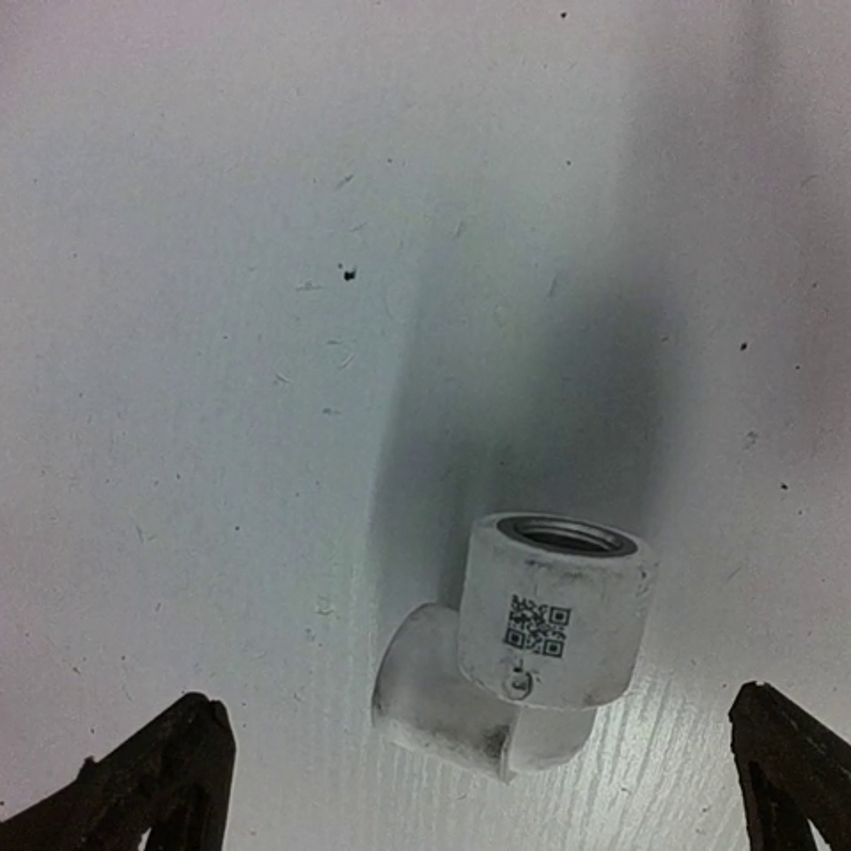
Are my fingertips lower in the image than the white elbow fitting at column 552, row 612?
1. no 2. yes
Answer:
2
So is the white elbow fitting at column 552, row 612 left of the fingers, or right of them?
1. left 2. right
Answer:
2
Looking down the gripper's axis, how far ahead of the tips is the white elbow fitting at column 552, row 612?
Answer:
15 millimeters
